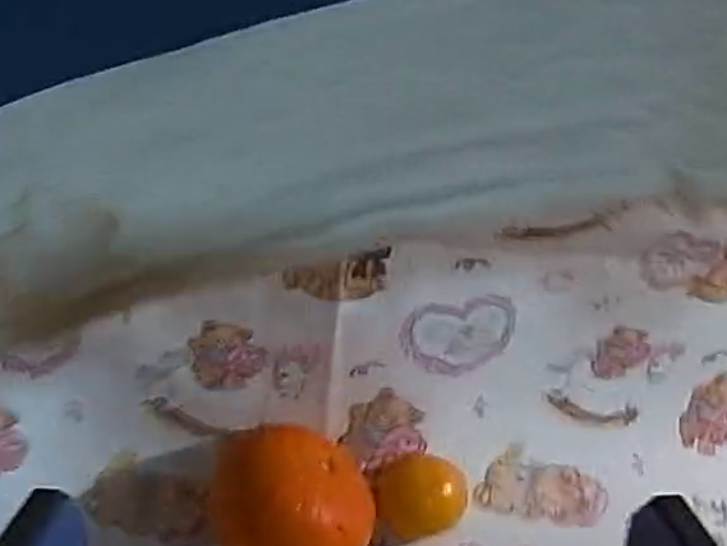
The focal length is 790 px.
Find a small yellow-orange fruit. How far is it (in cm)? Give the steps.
Location: (419, 496)
Opposite edges: (413, 453), (429, 537)
Apparent span = sqrt((429 - 413)**2 + (537 - 453)**2) = 86 px
Actual span ~ 2.8 cm
Depth = focal length * actual span / apparent span = 790 * 2.8 / 86 = 25.7 cm
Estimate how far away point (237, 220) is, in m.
0.134
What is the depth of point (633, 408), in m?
0.277
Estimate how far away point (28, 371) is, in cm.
22.6
